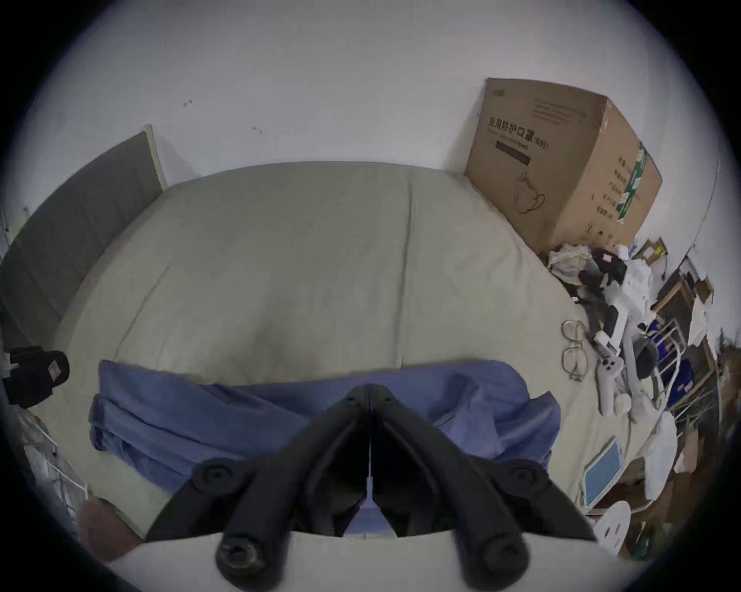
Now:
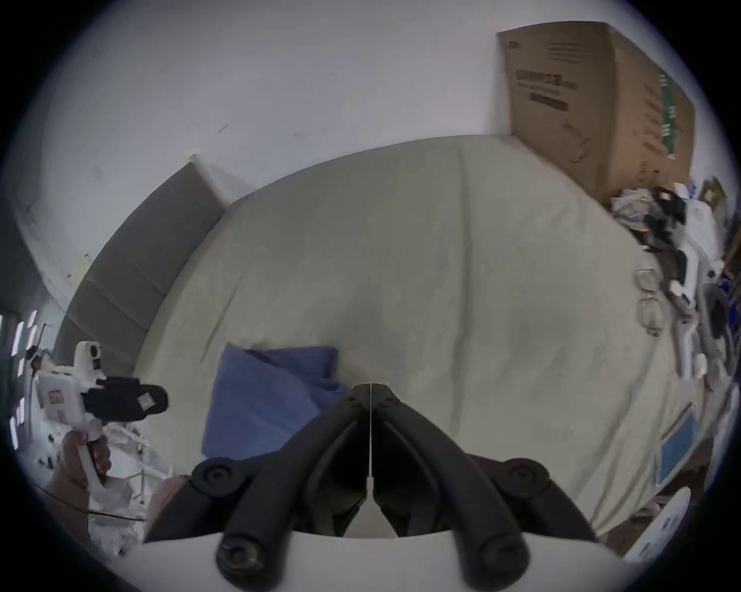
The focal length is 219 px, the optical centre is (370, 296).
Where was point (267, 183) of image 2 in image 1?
[212, 171]
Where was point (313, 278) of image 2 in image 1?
[237, 289]
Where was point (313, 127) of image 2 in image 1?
[274, 124]
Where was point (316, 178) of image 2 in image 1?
[262, 178]
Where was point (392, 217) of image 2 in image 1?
[329, 236]
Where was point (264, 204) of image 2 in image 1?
[204, 194]
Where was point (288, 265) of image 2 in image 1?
[213, 269]
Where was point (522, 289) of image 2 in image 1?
[452, 329]
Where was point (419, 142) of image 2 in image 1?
[373, 164]
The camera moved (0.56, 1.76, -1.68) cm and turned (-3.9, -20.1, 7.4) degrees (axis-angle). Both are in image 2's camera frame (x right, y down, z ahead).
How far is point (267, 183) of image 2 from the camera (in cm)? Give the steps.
Match in image 1: (212, 171)
Lens distortion: too large to triangulate
Depth by eye ≈ 96.1 cm
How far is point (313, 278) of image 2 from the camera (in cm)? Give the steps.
Match in image 1: (237, 289)
Lens distortion: too large to triangulate
Depth by eye ≈ 38.9 cm
